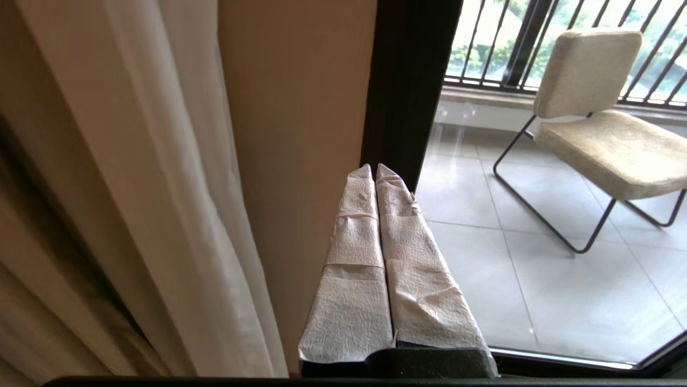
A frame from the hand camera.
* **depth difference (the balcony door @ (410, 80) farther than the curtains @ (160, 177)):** 22.6 centimetres
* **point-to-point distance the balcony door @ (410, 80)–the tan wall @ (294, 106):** 20.0 centimetres
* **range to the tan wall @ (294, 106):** 46.9 centimetres
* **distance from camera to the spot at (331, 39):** 40.8 centimetres
